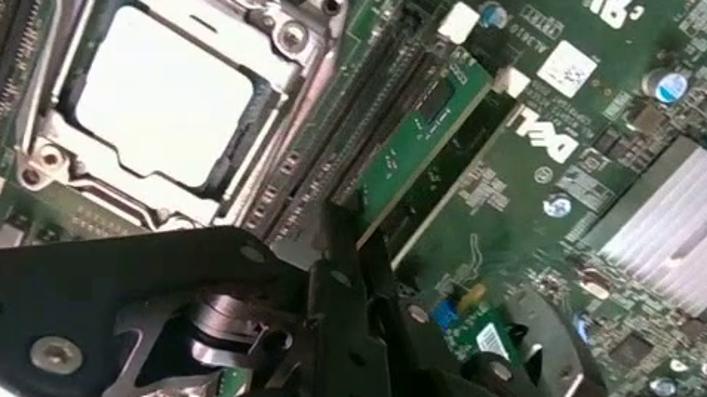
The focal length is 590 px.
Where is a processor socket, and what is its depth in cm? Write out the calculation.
Position in the image: (178, 77)
Edge pixels: (47, 40), (303, 125)
Size in the image = sqrt((303 - 47)**2 + (125 - 40)**2) = 270 px
Physical size ~ 7.8 cm
Distance = focal length * physical size / size in the image = 590 * 7.8 / 270 = 17.0 cm
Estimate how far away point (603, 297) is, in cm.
20.0
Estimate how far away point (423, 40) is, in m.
0.164
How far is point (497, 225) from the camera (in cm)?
19.2
